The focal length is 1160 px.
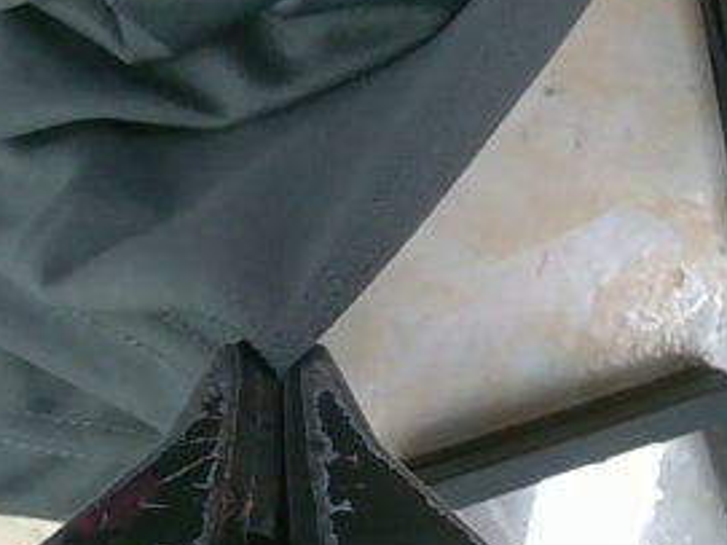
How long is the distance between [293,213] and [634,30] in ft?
0.290

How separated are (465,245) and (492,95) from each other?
0.165ft

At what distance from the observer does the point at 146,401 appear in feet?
0.671

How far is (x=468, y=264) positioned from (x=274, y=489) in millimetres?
144

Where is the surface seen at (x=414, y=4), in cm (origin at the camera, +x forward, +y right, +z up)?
(19.4, 0.8, 4.5)

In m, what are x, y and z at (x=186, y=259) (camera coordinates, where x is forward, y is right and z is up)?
(0.188, -0.029, 0.002)

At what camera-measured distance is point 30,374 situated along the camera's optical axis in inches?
8.72

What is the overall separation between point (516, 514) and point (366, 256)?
7.4 cm

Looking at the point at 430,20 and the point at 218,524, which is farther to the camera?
the point at 430,20

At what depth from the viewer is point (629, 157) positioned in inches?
9.28

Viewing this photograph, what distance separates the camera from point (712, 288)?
0.238 meters

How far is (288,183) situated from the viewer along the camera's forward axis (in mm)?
191

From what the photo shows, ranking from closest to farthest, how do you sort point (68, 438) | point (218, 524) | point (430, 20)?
1. point (218, 524)
2. point (430, 20)
3. point (68, 438)

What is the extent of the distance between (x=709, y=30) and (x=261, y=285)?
0.353ft

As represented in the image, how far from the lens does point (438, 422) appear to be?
0.790 ft

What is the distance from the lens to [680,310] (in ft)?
0.783

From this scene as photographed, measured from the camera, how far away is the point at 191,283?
187mm

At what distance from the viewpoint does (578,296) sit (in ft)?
0.782

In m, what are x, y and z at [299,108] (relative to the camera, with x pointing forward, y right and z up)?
(0.201, -0.011, 0.029)

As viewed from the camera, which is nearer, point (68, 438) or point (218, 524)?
point (218, 524)

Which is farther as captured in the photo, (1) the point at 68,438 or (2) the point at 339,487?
(1) the point at 68,438

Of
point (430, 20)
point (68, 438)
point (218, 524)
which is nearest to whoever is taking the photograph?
point (218, 524)
